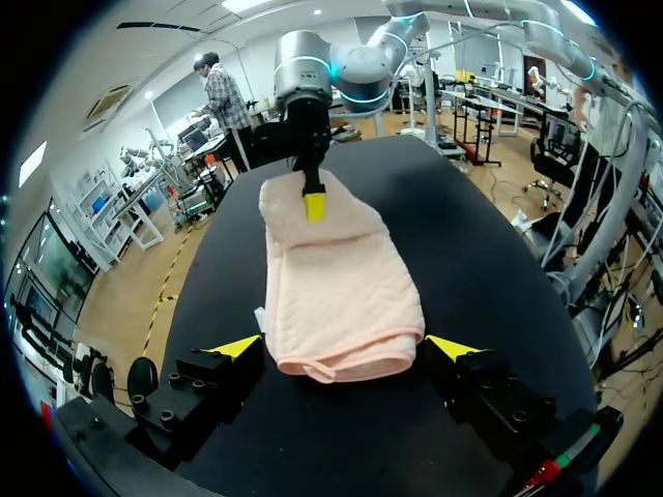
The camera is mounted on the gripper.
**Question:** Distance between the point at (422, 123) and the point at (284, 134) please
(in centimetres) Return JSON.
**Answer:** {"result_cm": 328.8}

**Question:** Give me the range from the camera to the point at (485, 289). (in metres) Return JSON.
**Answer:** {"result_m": 0.254}

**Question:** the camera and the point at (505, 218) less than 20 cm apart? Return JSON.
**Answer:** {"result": false}

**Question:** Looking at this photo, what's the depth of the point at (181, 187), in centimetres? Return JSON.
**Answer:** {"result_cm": 202.4}

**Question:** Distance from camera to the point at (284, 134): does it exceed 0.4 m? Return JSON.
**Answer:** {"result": false}

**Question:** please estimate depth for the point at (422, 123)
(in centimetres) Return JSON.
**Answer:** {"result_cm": 266.2}

